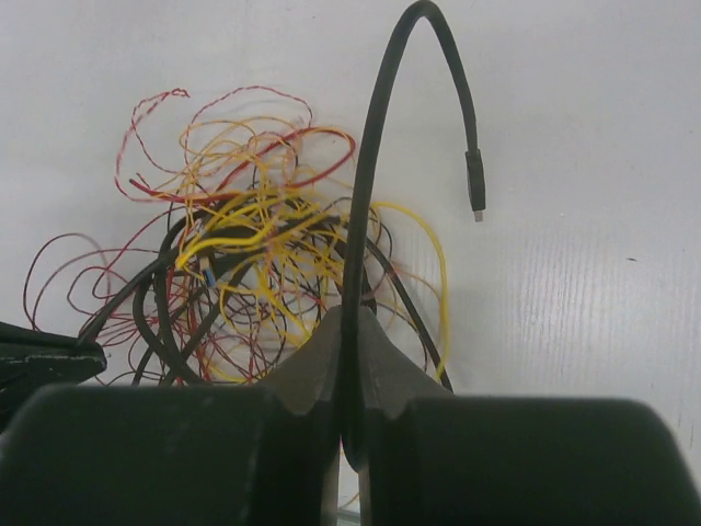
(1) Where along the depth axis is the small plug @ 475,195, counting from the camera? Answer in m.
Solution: 0.291 metres
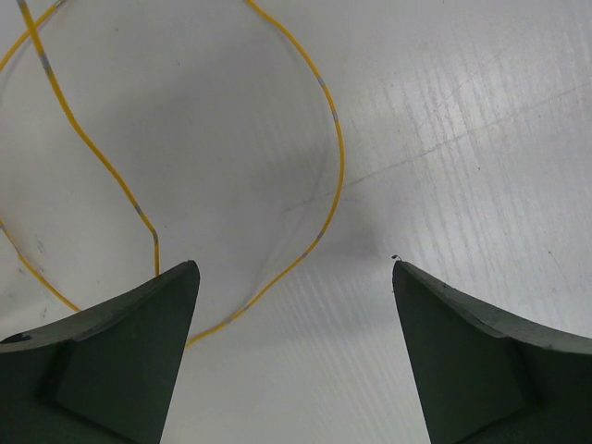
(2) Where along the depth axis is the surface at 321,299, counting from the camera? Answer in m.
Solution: 0.176 metres
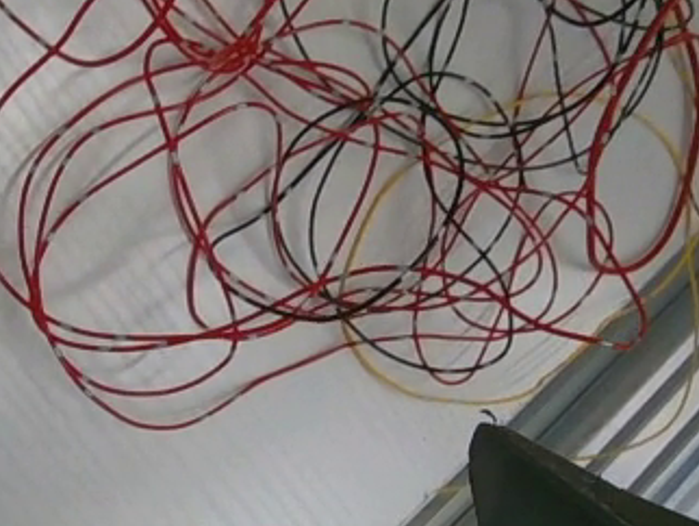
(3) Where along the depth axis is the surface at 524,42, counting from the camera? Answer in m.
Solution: 0.323 metres
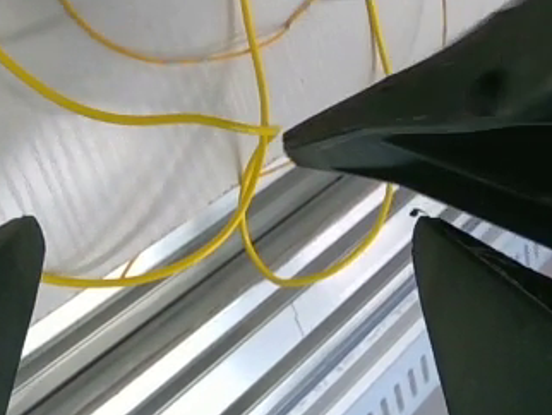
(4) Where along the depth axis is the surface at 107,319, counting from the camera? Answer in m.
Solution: 0.229 metres
